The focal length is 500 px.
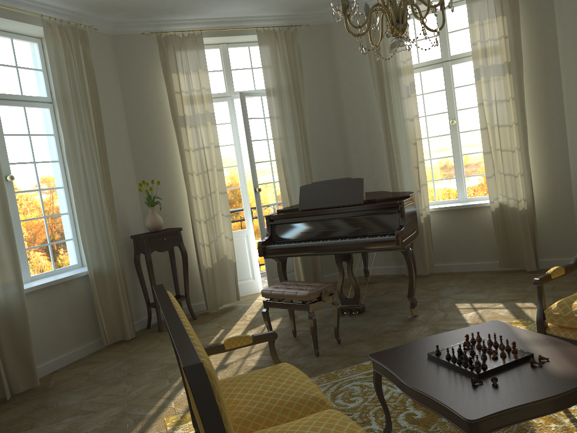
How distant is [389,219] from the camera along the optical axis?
4770mm

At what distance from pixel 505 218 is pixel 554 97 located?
1480 mm

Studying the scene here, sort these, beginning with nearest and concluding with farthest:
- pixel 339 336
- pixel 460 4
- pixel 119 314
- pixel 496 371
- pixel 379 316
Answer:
pixel 496 371 → pixel 339 336 → pixel 379 316 → pixel 119 314 → pixel 460 4

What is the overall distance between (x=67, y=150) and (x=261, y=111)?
261 cm

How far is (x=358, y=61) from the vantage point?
6661mm

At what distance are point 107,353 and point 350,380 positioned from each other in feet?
9.16

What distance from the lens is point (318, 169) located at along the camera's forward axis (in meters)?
6.81

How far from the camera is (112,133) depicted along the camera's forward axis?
581 centimetres

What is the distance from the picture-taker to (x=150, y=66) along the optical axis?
6.09 metres

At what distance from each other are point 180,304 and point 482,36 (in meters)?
4.79

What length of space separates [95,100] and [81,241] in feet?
5.05

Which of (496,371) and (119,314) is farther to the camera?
(119,314)

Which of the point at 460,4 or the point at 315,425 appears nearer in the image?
the point at 315,425

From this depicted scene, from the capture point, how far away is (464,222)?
6.34m

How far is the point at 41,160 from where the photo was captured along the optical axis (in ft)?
17.4

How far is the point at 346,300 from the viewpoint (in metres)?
5.35

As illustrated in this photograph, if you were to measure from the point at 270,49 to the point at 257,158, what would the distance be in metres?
1.38

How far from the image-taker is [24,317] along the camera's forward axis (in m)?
4.35

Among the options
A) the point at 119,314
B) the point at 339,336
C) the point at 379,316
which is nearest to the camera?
the point at 339,336

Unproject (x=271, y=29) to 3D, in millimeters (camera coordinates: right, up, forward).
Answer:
(-225, 2452, 6540)

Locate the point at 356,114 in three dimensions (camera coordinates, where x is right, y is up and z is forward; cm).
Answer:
(92, 138, 677)

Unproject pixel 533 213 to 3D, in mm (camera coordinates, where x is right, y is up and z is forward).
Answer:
(2875, 30, 5868)

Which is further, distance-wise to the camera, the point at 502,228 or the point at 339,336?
the point at 502,228
